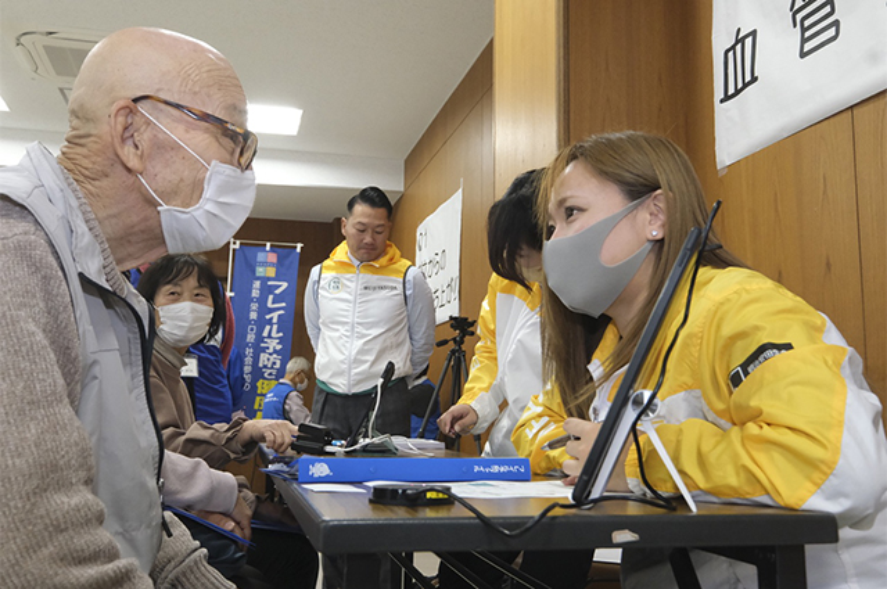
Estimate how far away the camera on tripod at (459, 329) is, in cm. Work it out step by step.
Edge pixels: (435, 346), (476, 320)
Physical span ≈ 23.9 cm
Span in pixels = √((476 - 435)² + (346 - 320)²) = 49 px
Focal length ≈ 690 px
Depth = focal length · physical span / span in pixels = 690 · 23.9 / 49 = 336.6 cm
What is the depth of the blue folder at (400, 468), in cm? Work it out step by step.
Edge pixels: (297, 469), (530, 469)
Physical span ≈ 32.3 cm
Span in pixels = 530 - 297 = 233 px
Depth = focal length · physical span / span in pixels = 690 · 32.3 / 233 = 95.7 cm
